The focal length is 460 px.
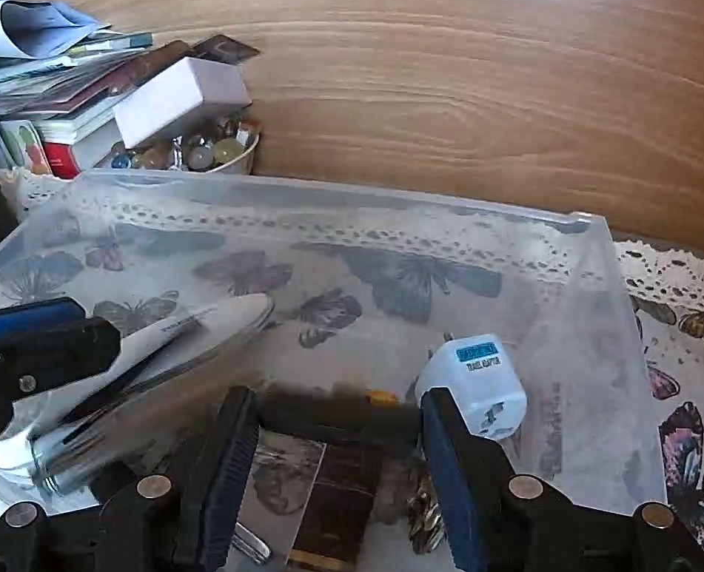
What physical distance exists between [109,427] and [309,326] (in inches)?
4.21

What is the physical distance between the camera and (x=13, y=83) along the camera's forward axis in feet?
0.734

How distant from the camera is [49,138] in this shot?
0.824 ft

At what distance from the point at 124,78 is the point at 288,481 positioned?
26.4 centimetres

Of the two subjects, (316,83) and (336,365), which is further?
(316,83)

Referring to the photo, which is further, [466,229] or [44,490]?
[466,229]

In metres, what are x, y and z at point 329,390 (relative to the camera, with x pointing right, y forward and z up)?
(-0.010, 0.194, -0.045)

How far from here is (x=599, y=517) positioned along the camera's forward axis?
6.8cm

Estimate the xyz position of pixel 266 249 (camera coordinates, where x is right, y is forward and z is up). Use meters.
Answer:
(-0.051, 0.267, 0.022)

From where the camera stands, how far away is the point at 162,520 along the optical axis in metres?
0.068

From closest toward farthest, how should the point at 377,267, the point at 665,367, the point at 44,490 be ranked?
the point at 44,490
the point at 665,367
the point at 377,267

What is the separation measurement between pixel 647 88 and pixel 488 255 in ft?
0.536

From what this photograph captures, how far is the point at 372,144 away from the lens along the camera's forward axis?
0.321m

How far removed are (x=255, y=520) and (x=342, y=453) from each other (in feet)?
0.135

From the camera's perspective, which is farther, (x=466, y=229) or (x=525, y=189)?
(x=525, y=189)

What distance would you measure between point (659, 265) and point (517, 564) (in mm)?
239

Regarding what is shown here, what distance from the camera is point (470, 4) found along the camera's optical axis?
240mm

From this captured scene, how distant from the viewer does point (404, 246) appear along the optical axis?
0.865 feet

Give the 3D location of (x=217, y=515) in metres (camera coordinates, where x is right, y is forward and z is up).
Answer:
(-0.024, 0.072, -0.041)

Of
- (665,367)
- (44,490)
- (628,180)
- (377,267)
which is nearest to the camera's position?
(44,490)

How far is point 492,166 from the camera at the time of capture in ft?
1.007

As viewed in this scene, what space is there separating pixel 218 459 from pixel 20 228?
16.8 cm

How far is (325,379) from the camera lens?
0.198 metres
